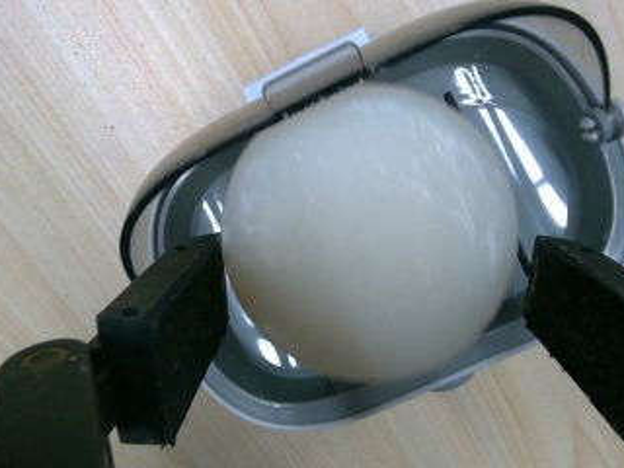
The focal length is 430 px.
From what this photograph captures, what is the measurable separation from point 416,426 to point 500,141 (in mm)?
122

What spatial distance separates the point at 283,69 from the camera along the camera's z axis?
14.2cm

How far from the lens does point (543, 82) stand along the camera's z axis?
0.388 ft

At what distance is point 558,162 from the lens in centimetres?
12.8

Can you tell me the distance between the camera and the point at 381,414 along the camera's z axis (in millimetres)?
177

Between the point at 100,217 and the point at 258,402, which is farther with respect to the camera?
the point at 100,217

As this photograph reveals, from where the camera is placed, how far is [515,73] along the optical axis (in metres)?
0.123

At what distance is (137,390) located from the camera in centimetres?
6.7

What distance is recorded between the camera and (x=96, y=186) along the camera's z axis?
0.158 m

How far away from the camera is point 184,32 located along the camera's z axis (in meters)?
0.144

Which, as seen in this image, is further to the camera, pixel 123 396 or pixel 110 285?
pixel 110 285

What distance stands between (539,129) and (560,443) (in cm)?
14.0

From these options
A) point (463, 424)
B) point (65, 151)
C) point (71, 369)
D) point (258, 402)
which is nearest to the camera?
point (71, 369)

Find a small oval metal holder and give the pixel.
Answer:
(599, 195)

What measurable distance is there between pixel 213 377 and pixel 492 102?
11.6 centimetres

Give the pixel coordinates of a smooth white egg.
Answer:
(371, 256)

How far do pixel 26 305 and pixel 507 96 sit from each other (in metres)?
0.190

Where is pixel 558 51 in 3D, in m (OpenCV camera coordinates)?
(0.067, -0.049, 0.109)

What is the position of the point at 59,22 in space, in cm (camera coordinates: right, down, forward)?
(-8.3, -7.0, 14.5)
